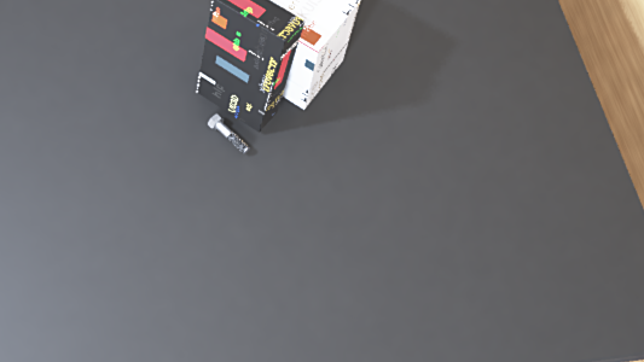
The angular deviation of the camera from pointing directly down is 26 degrees.
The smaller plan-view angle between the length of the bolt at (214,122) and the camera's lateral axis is 43 degrees.
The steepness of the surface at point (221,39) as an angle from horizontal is 79 degrees.
